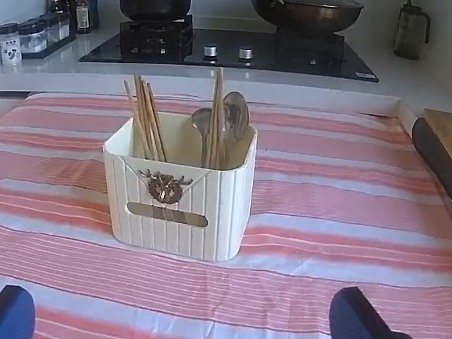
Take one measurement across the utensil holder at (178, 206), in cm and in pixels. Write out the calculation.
Physical size ≈ 17.6 cm
Opposite edges: (166, 252), (185, 115)
Size in the image = √((185 - 166)² + (252 - 115)²) = 138 px
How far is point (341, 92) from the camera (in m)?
0.830
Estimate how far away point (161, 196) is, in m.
0.440
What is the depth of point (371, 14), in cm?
122.7
